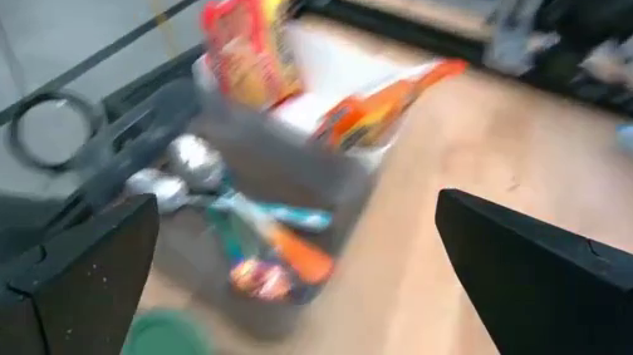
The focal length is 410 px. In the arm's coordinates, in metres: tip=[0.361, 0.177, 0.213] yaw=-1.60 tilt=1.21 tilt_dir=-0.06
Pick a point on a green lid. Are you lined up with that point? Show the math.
Green lid: at (162, 334)
Going straight down, the gripper lands: below the picture
Offset right in the picture ≈ -0.060 m
Offset up in the picture ≈ 0.052 m
Picture right, in the arm's axes = (cos(yaw), sin(yaw)) = (cos(-1.60), sin(-1.60)) = (-0.029, -1.000)
Picture up, in the arm's axes = (-sin(yaw), cos(yaw)) = (1.000, -0.029)
Move = offset right * picture right + offset up * picture up = -0.060 * (-0.029, -1.000) + 0.052 * (1.000, -0.029) = (0.054, 0.058) m
Goal = tip + move = (0.361, 0.177) + (0.054, 0.058) = (0.415, 0.235) m
Distance to move = sqrt(0.054^2 + 0.058^2) = 0.079 m
Lined up (within 0.02 m)? 0.079 >= 0.02, so no
